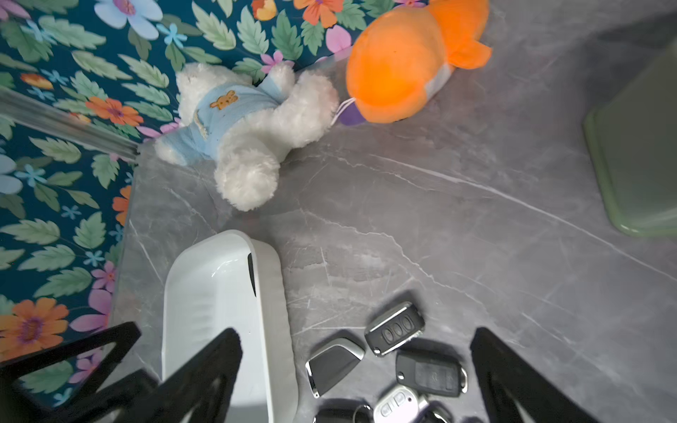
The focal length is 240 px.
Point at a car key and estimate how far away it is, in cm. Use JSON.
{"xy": [398, 325], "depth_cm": 26.0}
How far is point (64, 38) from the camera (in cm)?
35.9
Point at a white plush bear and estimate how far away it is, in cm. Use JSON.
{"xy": [245, 124], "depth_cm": 32.2}
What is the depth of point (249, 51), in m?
0.404
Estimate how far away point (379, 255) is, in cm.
29.6
